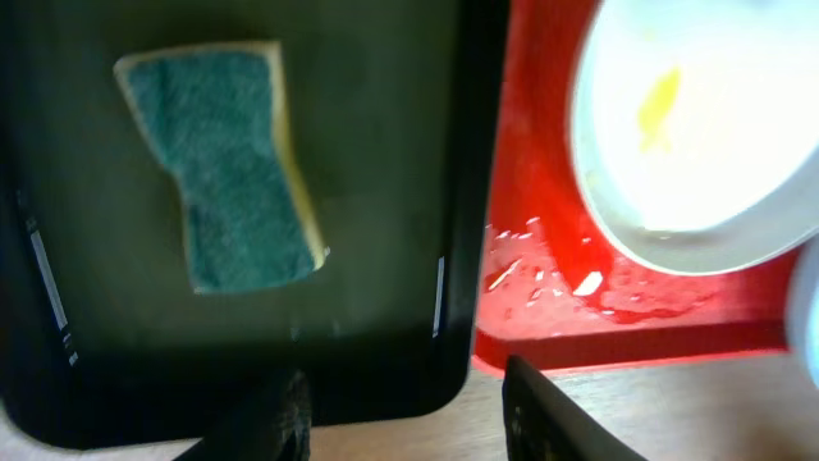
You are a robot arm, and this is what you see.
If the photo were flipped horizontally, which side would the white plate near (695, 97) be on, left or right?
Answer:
left
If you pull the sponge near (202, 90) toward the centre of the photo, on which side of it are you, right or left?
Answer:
right
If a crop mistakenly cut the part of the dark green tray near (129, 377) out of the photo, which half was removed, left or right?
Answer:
left
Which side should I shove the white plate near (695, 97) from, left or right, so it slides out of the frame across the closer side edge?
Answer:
left
